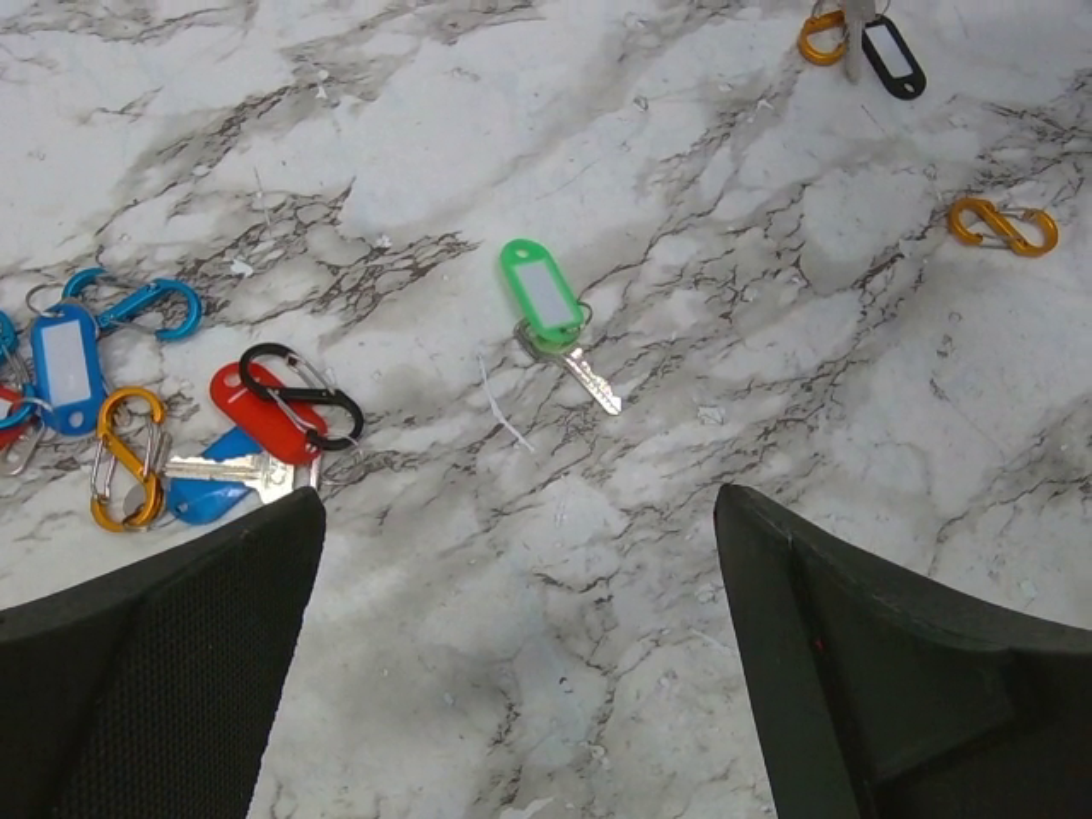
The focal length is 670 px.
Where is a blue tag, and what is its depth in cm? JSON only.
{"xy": [62, 336], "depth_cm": 23.8}
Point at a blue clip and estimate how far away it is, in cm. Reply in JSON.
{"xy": [161, 289], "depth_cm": 24.5}
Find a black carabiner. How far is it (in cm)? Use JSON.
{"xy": [325, 393], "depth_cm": 24.4}
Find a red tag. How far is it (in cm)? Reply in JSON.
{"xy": [260, 418], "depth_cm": 23.6}
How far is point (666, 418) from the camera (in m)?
0.262
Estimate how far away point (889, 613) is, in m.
0.077
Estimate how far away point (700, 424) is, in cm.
26.3
